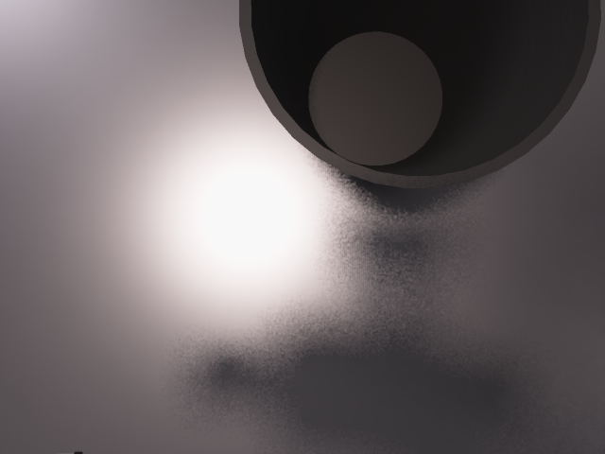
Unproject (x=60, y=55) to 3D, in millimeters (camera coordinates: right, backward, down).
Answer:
(-104, -259, -74)

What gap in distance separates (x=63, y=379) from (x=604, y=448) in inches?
9.12

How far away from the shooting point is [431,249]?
256 mm

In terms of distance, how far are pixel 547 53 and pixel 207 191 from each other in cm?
14.6

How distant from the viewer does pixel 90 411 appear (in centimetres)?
25.8

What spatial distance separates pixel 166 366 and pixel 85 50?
0.458 ft

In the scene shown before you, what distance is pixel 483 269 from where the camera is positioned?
0.838ft

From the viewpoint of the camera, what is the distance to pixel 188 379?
0.845 feet

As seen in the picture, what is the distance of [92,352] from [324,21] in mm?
167

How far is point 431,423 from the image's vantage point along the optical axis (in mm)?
256

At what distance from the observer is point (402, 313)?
10.08 inches

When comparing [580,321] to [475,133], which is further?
[580,321]

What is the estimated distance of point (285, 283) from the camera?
25.7 cm

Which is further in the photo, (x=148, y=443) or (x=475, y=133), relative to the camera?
(x=148, y=443)

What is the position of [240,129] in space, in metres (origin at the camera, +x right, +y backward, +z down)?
(-0.026, -0.257, -0.042)

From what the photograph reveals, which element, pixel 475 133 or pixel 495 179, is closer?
pixel 475 133

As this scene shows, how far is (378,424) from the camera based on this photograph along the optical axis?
0.256 meters
